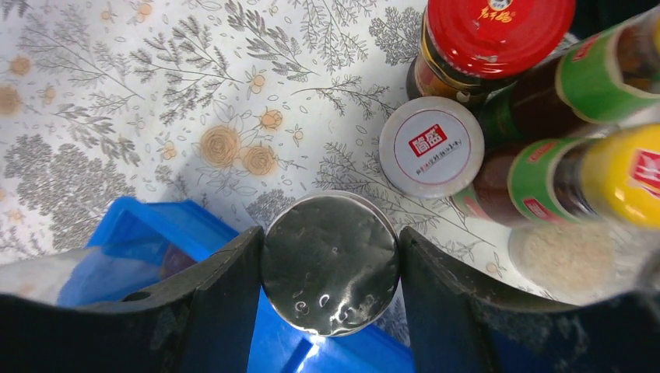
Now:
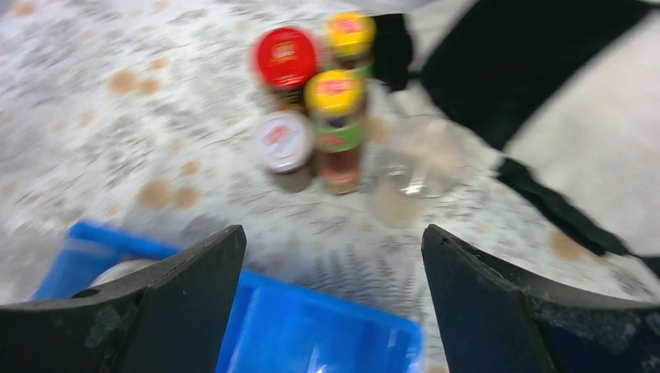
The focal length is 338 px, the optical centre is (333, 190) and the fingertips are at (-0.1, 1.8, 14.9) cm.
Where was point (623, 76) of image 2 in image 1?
out of view
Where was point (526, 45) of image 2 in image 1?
out of view
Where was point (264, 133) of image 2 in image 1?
[408, 131]
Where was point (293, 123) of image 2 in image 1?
[456, 128]
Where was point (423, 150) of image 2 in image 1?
out of view
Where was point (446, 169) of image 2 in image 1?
out of view
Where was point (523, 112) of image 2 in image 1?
out of view
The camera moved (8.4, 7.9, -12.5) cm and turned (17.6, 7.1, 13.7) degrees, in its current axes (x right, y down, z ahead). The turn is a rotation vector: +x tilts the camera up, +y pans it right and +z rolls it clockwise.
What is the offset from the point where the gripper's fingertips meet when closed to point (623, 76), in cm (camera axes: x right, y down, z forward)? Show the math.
In image 1: out of view, so can't triangulate
Depth by eye ≈ 23.9 cm
Right of the camera ≈ 20.9 cm
Down from the camera ≈ -8.2 cm
From the fingertips = (right, down, depth) − fingertips = (20.9, -8.2, 23.9) − (-0.1, 1.8, 14.9) = (21.0, -10.0, 9.0) cm
If I closed now, would that point be between the fingertips? no
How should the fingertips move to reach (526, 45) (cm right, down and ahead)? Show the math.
In image 1: out of view, so can't triangulate
Depth by eye ≈ 27.7 cm
Right of the camera ≈ 16.1 cm
Down from the camera ≈ -12.1 cm
From the fingertips = (right, down, depth) − fingertips = (16.1, -12.1, 27.7) − (-0.1, 1.8, 14.9) = (16.2, -13.9, 12.8) cm
If I closed now, would that point be between the fingertips? no
